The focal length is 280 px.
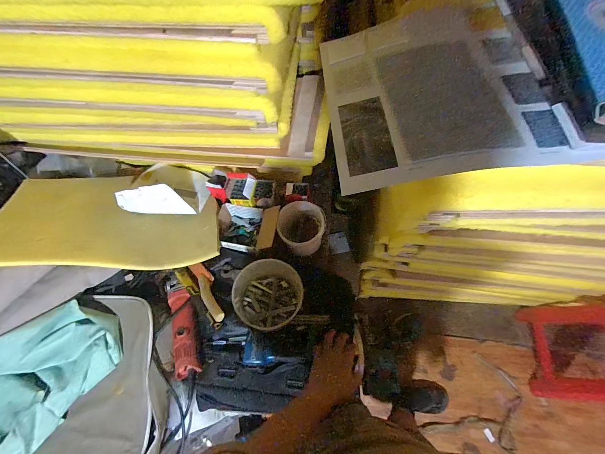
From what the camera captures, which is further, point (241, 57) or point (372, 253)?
point (372, 253)

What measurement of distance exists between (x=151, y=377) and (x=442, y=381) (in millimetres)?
1128

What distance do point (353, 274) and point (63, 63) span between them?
107.9 centimetres

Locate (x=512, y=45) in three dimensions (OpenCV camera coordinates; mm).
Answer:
(275, -238, 368)

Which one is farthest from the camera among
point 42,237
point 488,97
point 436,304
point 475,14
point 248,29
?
point 436,304

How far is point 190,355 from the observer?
2.062 ft

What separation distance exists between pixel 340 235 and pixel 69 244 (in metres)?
0.887

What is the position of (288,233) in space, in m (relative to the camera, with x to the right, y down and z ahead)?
(-0.036, 0.018, 0.733)

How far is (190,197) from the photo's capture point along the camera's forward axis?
0.825 m

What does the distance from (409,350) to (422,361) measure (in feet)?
0.226

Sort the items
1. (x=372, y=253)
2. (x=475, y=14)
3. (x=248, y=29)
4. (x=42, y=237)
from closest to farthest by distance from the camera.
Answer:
(x=475, y=14), (x=248, y=29), (x=42, y=237), (x=372, y=253)

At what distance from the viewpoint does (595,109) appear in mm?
290

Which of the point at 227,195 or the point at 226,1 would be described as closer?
the point at 226,1

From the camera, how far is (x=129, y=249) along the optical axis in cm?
69.6

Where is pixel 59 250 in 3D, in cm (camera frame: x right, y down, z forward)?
(-55.3, 5.3, 64.0)

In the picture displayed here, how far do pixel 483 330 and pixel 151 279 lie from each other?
1.347 metres

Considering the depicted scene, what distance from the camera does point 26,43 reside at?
0.553 meters

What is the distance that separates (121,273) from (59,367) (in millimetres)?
233

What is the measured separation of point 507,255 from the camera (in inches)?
29.65

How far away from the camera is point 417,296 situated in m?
1.279

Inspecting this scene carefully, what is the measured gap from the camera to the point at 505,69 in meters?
0.353

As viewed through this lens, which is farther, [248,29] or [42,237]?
[42,237]

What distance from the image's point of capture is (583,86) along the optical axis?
0.992 feet
